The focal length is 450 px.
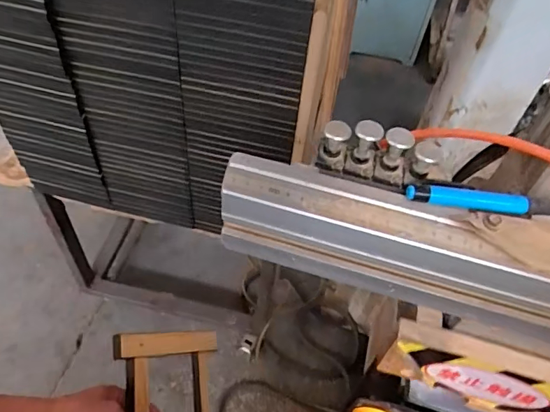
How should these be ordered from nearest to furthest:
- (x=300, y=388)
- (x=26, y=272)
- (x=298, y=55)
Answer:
(x=298, y=55)
(x=300, y=388)
(x=26, y=272)

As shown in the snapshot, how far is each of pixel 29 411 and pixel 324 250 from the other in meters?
0.352

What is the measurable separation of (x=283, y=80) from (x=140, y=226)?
1.313 m

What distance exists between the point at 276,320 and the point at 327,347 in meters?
0.203

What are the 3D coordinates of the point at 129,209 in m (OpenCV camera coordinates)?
(-0.326, 0.009, 1.006)

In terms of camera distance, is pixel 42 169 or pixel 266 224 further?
pixel 42 169

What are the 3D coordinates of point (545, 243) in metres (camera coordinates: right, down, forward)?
(0.175, 0.024, 0.302)

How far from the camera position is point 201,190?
915 mm

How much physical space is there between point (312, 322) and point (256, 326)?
0.275 meters

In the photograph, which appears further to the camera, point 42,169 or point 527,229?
point 42,169

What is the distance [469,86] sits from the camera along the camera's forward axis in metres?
0.832

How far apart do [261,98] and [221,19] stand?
0.133 metres

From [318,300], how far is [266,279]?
213 millimetres

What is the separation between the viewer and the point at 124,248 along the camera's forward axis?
1868mm

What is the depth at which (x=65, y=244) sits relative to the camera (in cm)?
130.9

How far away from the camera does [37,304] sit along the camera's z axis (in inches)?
64.89

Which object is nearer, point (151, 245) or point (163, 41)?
point (163, 41)

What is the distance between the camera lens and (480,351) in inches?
15.74

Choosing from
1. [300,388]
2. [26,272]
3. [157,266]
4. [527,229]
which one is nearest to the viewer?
[527,229]

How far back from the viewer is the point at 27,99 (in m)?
0.810

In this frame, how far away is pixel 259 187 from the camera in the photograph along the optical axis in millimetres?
323

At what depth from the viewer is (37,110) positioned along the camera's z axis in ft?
2.714

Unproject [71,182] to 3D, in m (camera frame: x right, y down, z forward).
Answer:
(-0.443, -0.051, 0.973)
